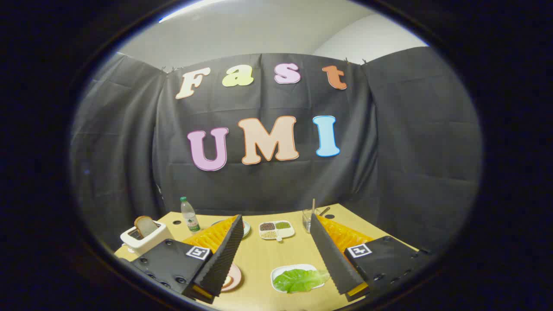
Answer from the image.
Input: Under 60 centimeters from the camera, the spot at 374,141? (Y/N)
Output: N
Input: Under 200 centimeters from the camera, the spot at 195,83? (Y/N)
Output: Y
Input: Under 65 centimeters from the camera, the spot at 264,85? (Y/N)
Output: N
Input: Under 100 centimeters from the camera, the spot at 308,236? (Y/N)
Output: Y
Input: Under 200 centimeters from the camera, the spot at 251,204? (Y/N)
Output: Y
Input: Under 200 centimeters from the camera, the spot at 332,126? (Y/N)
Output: Y
